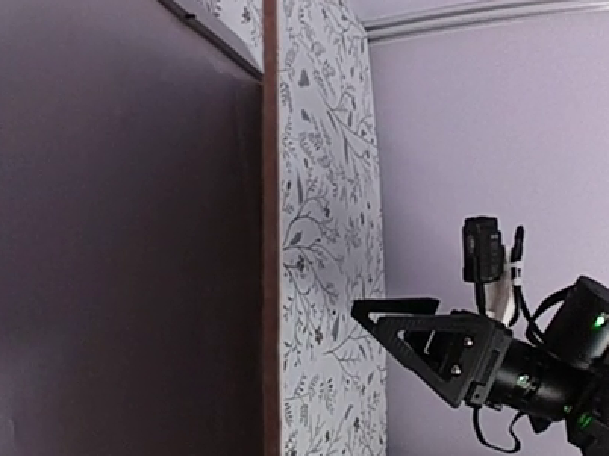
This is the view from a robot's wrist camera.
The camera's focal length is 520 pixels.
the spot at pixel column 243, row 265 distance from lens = 350 mm.
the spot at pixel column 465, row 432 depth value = 704 mm.
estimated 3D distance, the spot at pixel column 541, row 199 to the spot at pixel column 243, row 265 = 538 mm.
